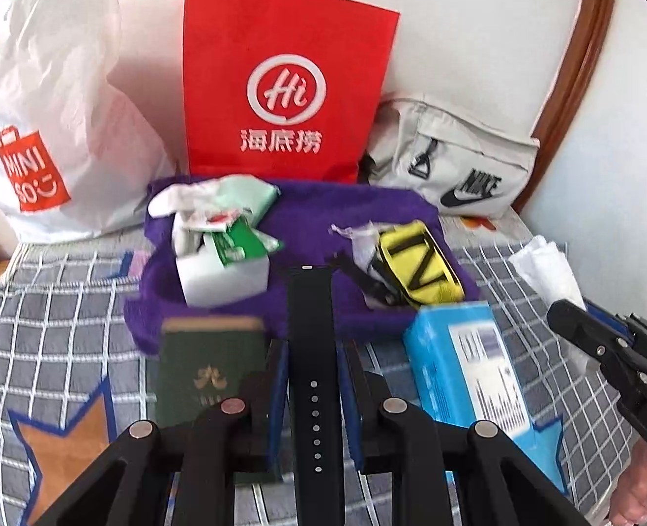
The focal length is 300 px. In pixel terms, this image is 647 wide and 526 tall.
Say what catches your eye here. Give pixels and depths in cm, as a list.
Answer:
- dark green box [206, 363]: 18.3 cm
- white sponge block [223, 274]: 24.8 cm
- red paper bag [285, 82]: 28.3 cm
- yellow-black strap [420, 264]: 32.3 cm
- purple towel [312, 225]: 37.5 cm
- grey Nike bag [459, 166]: 40.4 cm

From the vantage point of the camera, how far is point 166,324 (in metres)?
0.197

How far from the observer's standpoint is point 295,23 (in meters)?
0.234

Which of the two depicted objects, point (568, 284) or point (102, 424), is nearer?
point (568, 284)

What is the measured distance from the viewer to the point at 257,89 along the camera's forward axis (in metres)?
0.283

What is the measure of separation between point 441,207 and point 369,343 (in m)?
0.274

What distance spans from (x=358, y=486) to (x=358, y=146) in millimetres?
376

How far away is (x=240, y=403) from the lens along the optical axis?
0.258 ft

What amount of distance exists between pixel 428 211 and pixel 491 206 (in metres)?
0.172

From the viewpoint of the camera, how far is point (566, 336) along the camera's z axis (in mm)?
120

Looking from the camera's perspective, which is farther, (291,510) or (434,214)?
(434,214)

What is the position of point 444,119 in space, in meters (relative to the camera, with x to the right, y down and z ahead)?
(0.172, -0.203, 0.369)

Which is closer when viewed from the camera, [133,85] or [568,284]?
[568,284]

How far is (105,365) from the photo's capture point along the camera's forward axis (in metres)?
0.212

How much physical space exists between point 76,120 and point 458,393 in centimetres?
39.4

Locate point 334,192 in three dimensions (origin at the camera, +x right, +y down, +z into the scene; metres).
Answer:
(0.015, -0.093, 0.396)

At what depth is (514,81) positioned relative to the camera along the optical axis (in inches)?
17.66

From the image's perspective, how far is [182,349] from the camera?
186mm
